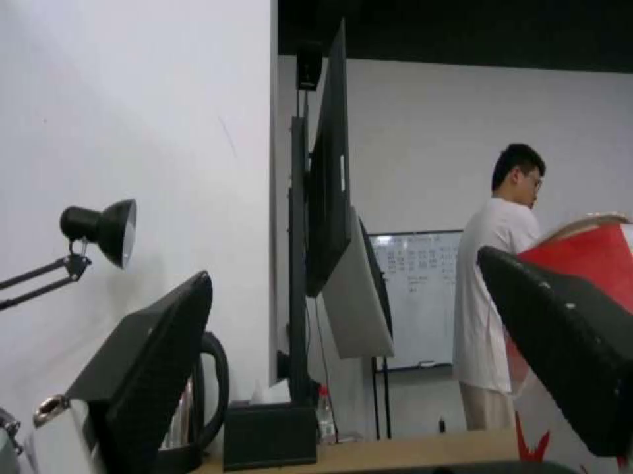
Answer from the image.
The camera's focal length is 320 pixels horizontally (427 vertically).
What's the camera's distance to pixel x=542, y=403? Measure in feet.
1.6 ft
What is the distance between the camera and pixel x=138, y=201? Measure in feet.
3.0 ft
Answer this for the image: pixel x=119, y=95 closer to the camera than pixel x=428, y=155? (Y/N)
Y
Depth of pixel x=363, y=76 from the viewer? Measure in feet.
10.7 ft
Can you tell me which is farther away, pixel x=421, y=426 or pixel x=464, y=318?
Pixel x=421, y=426
